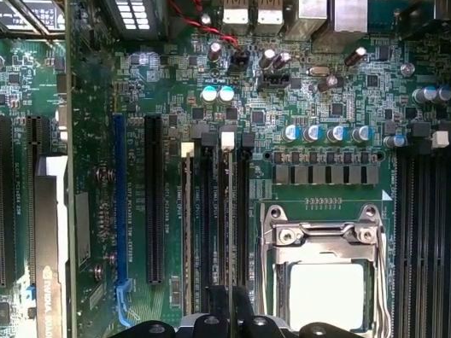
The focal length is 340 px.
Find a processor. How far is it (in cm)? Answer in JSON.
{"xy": [327, 294], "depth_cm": 18.7}
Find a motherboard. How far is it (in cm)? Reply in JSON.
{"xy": [314, 95], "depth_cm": 18.9}
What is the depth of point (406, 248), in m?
0.195
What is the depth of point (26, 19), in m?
0.161
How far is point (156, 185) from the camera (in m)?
0.183
